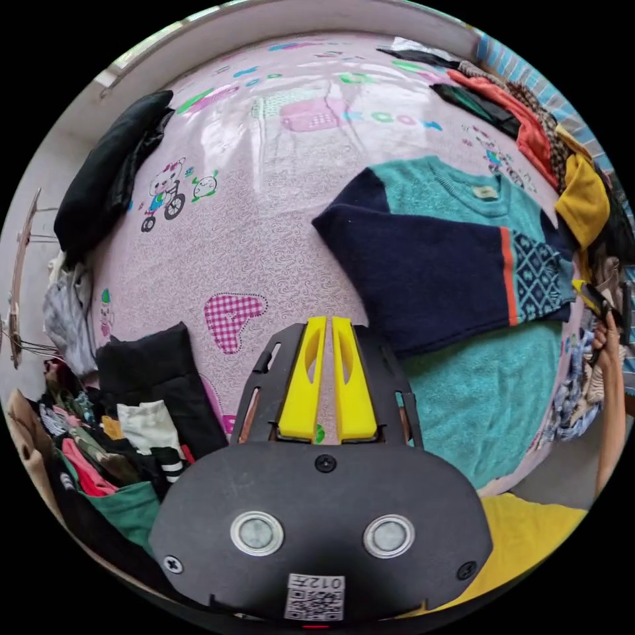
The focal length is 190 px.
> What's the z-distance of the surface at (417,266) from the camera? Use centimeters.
20.2 centimeters
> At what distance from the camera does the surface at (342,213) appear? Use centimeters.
20.0 centimeters
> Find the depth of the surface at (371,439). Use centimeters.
6.1 centimeters
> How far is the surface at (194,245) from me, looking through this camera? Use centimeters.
24.3 centimeters
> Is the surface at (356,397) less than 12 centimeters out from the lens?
Yep
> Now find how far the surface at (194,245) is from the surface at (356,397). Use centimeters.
31.5 centimeters
